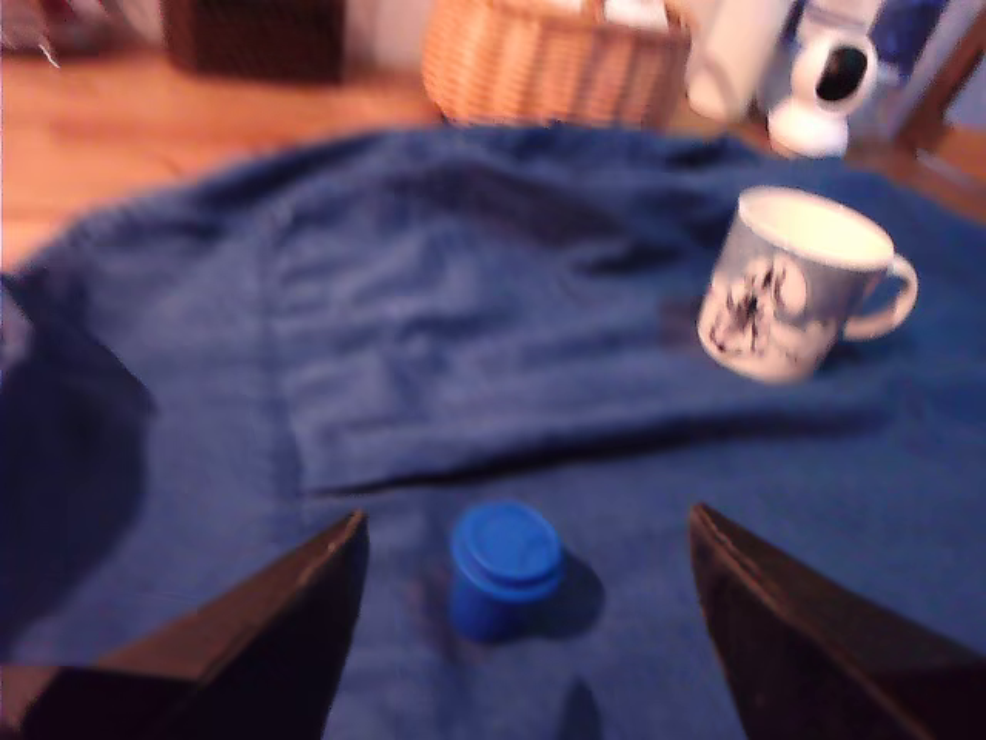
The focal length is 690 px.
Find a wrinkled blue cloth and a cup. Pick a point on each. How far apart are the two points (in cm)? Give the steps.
Wrinkled blue cloth: at (409, 327), depth ~ 34.9 cm
Cup: at (803, 258), depth ~ 34.4 cm
Gap across the image ~ 19.8 cm
Depth gap = 34.9 - 34.4 = 0.5 cm
Distance = sqrt(gap across the image**2 + depth gap**2) = sqrt(19.8**2 + 0.5**2) = 19.8 cm
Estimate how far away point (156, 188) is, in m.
0.38
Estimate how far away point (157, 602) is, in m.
0.22
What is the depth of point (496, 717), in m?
0.22
